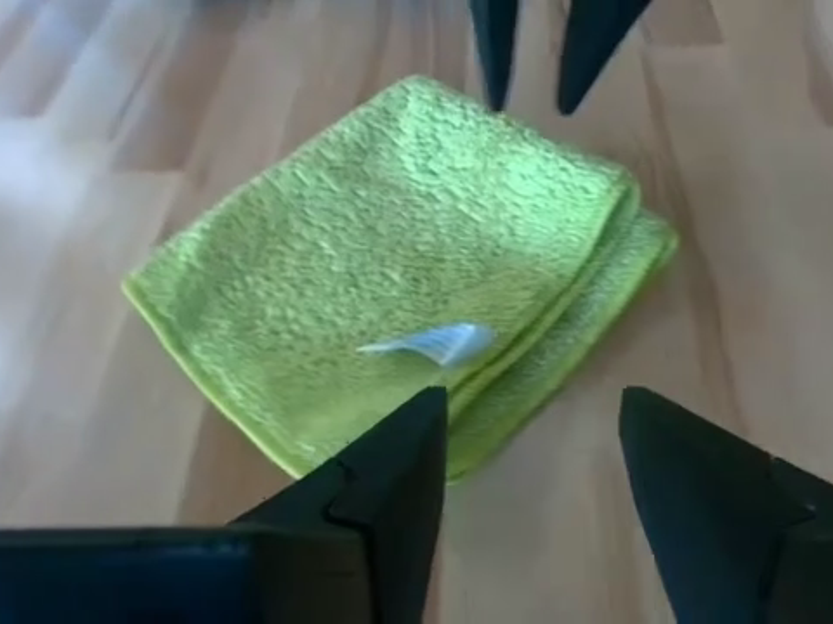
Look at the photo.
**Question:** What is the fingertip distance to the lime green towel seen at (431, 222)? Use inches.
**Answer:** 5 inches

